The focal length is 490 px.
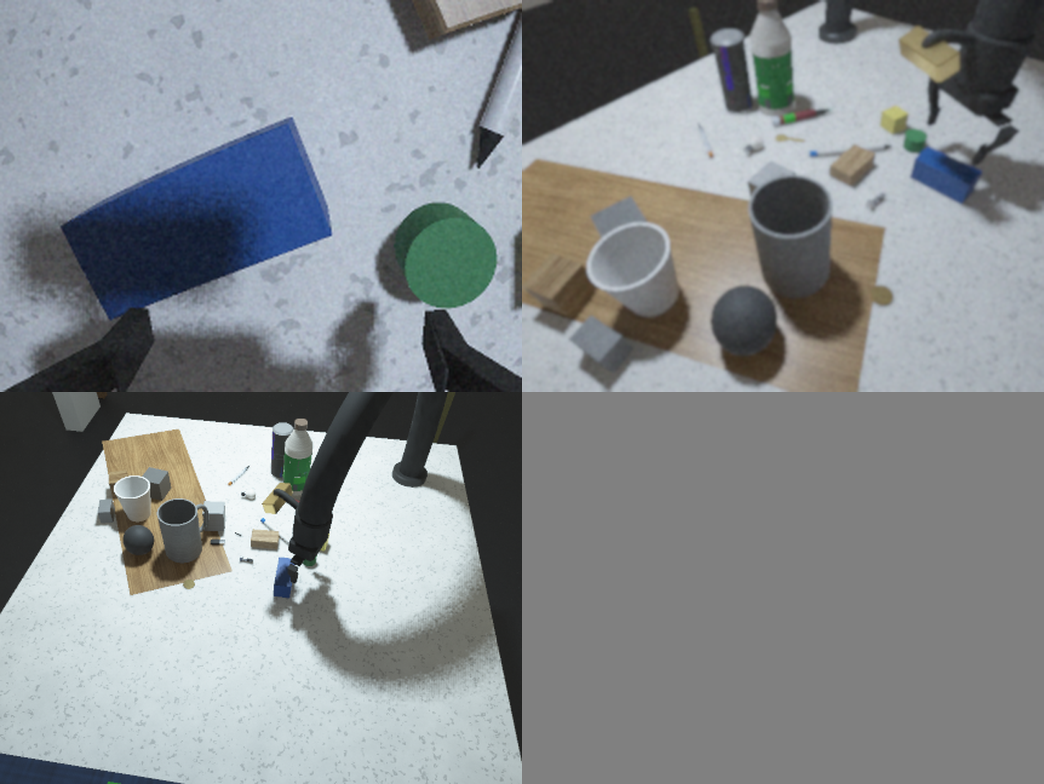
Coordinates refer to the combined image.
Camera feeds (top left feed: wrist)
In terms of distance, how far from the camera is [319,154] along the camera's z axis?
0.575ft

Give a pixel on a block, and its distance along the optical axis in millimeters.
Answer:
(200,220), 144 millimeters

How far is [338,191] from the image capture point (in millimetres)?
178

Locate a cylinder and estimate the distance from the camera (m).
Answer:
[445,255], 0.155 m

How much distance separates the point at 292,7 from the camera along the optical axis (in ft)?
0.542

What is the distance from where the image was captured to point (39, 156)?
18.5 centimetres
